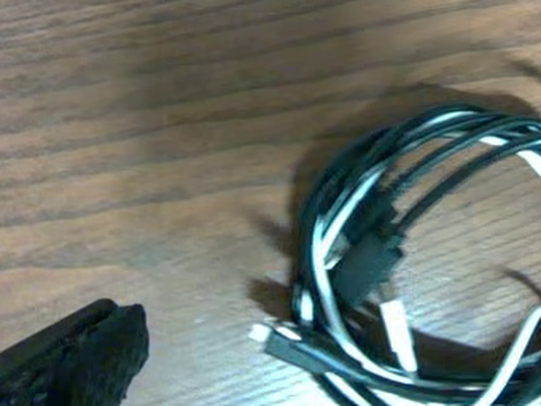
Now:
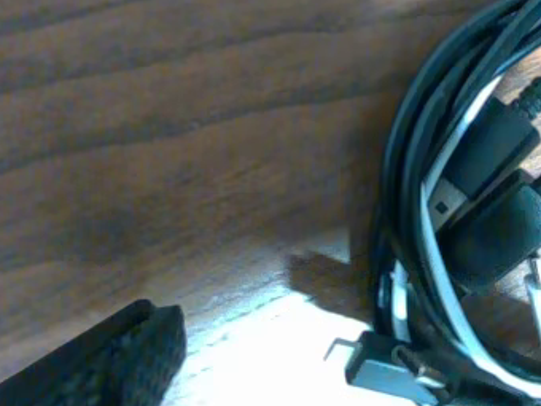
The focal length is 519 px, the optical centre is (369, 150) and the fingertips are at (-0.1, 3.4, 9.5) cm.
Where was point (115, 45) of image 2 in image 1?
[161, 148]
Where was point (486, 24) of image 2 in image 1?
[366, 142]
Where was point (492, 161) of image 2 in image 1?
[366, 222]
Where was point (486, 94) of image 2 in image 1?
[369, 183]
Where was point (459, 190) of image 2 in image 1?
[348, 240]
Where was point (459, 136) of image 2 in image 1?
[350, 207]
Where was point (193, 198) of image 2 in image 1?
[192, 235]
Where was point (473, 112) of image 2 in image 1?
[360, 193]
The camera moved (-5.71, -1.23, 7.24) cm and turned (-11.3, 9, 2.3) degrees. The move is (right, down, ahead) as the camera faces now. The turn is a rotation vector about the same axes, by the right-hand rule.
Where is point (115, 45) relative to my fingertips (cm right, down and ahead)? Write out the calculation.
Match in image 1: (161, 148)
Lens distortion: small
Without the rotation = (161, 148) rotated by (11.3, -9, -2.3) degrees = (51, 51)
Shift in x = 51 - 115 = -64 px
Pixels from centre = 51 - 369 = -318 px
Depth = (focal length × move right - pixels from centre × move ahead) / shift = (519 × (-5.71) - (-318) × 7.24) / (-64) = (-2963.49 - (-2302.32)) / (-64) = -661.17 / (-64) = 10.3 cm
Right of the camera = (x - centre x) × depth / focal length = (115 - 369) × 10.3 / 519 = -5.0 cm
Down from the camera = (y - centre y) × depth / focal length = (45 - 150) × 10.3 / 519 = -2.1 cm
Offset = (right, down, depth) - fingertips = (-5.0, -2.1, 10.3) - (-0.1, 3.4, 9.5) = (-4.9, -5.5, 0.8) cm
Would the fingertips close on that exact spot? no
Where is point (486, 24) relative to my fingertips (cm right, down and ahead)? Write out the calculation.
Match in image 1: (366, 142)
Lens distortion: small
Without the rotation = (366, 142) rotated by (11.3, -9, -2.3) degrees = (280, 39)
Shift in x = 280 - 486 = -206 px
Pixels from centre = 280 - 369 = -89 px
Depth = (focal length × move right - pixels from centre × move ahead) / shift = (519 × (-5.71) - (-89) × 7.24) / (-206) = (-2963.49 - (-644.36)) / (-206) = -2319.13 / (-206) = 11.3 cm
Right of the camera = (x - centre x) × depth / focal length = (486 - 369) × 11.3 / 519 = 2.5 cm
Down from the camera = (y - centre y) × depth / focal length = (24 - 150) × 11.3 / 519 = -2.7 cm
Offset = (right, down, depth) - fingertips = (2.5, -2.7, 11.3) - (-0.1, 3.4, 9.5) = (2.6, -6.1, 1.8) cm
Would the fingertips close on that exact spot? no
